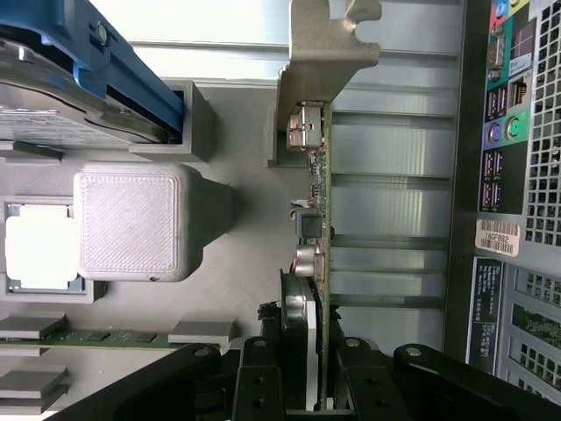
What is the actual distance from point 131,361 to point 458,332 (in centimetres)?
21.0

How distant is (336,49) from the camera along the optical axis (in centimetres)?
8.7

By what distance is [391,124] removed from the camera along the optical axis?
22.2cm

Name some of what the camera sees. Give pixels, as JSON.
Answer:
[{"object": "gpu", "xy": [321, 203]}]

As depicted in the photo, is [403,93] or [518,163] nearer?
[518,163]

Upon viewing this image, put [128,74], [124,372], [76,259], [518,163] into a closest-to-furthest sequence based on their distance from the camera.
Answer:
1. [76,259]
2. [128,74]
3. [518,163]
4. [124,372]

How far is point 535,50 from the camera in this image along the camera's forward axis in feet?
0.549

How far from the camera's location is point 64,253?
205 mm

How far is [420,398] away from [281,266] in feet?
0.439

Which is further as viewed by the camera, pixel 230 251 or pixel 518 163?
pixel 230 251

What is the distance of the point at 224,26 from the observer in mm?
219

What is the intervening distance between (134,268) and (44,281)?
0.170 meters

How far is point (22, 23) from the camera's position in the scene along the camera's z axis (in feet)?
0.220

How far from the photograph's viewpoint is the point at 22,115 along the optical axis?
11.9 cm

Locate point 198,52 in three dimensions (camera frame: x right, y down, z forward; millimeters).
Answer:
(-52, -105, 220)

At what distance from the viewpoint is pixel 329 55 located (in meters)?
0.088

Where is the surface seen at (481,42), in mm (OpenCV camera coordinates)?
(120, -102, 202)

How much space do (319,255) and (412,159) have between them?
0.418 ft
